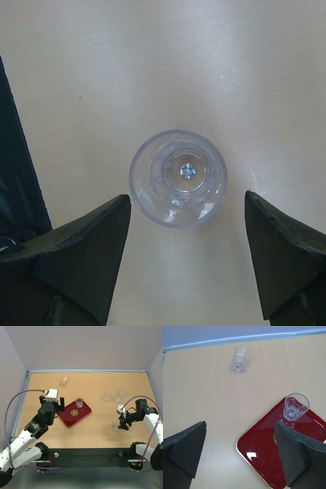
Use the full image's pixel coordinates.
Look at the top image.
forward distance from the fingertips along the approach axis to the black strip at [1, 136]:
100 millimeters
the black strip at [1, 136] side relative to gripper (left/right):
Left
